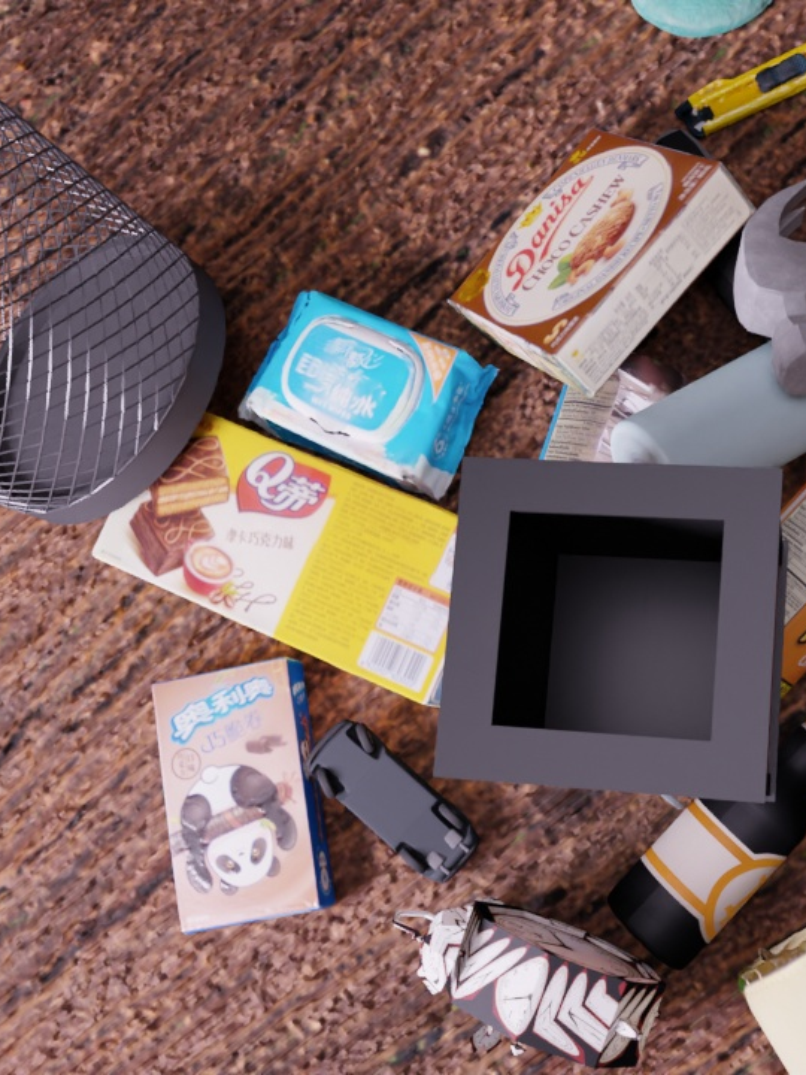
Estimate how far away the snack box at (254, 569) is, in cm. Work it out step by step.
Edge pixels: (102, 527), (442, 676)
Actual size ≈ 22.6 cm
Size in the image = √((442 - 102)² + (676 - 527)²) = 371 px
Focal length ≈ 1370 px
Depth = focal length · actual size / size in the image = 1370 · 22.6 / 371 = 83.5 cm
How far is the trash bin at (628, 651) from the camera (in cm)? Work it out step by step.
Edge pixels: (450, 635), (778, 635)
Actual size ≈ 15.9 cm
Size in the image = 778 - 450 = 328 px
Depth = focal length · actual size / size in the image = 1370 · 15.9 / 328 = 66.4 cm
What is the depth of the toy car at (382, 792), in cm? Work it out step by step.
Edge pixels: (321, 739), (462, 866)
Actual size ≈ 11.3 cm
Size in the image = √((462 - 321)² + (866 - 739)²) = 190 px
Depth = focal length · actual size / size in the image = 1370 · 11.3 / 190 = 81.5 cm
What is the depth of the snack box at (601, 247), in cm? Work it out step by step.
Edge pixels: (690, 151), (517, 358)
Actual size ≈ 15.8 cm
Size in the image = √((690 - 517)² + (358 - 151)²) = 270 px
Depth = focal length · actual size / size in the image = 1370 · 15.8 / 270 = 80.2 cm
